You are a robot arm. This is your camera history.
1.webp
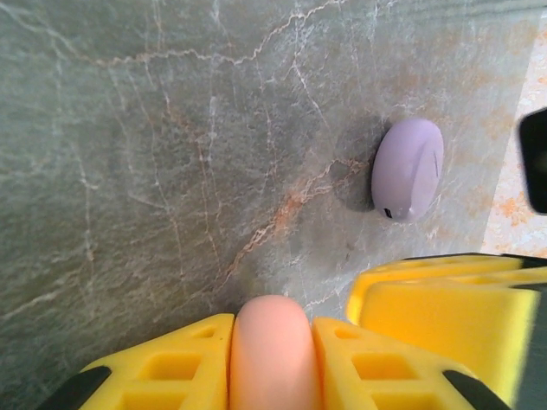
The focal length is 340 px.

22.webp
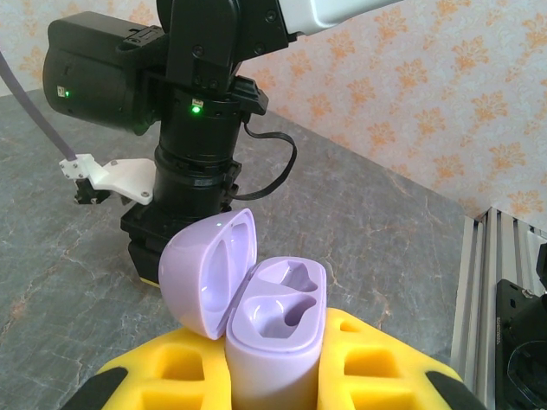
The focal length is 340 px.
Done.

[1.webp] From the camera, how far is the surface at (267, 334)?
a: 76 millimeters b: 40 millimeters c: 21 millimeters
a
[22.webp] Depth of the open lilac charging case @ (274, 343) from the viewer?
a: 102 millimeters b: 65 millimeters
b
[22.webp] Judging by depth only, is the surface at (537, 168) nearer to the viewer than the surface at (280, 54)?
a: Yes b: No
a
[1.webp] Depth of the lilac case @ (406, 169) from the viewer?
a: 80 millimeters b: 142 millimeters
b
